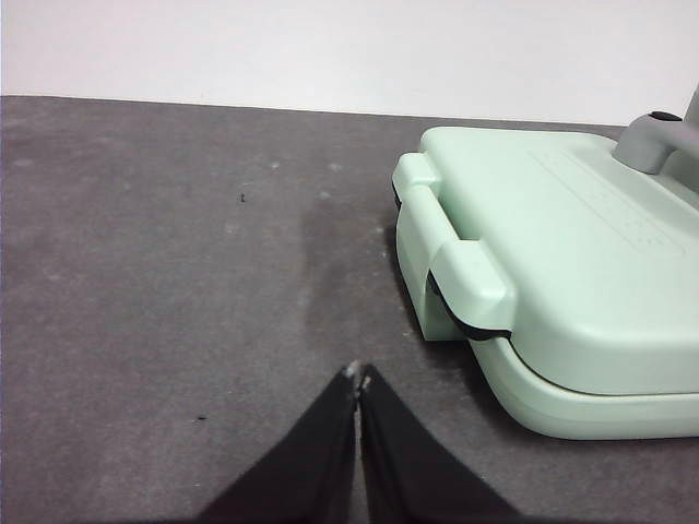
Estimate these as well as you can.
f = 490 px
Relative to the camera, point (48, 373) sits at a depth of 26.3 centimeters.
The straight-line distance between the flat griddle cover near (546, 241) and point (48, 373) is 26.7 centimeters.
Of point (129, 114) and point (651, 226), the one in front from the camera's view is point (651, 226).
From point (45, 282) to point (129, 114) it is 35.5 centimeters.
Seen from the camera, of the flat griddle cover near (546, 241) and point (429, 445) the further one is the flat griddle cover near (546, 241).
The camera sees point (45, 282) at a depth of 32.5 centimeters.
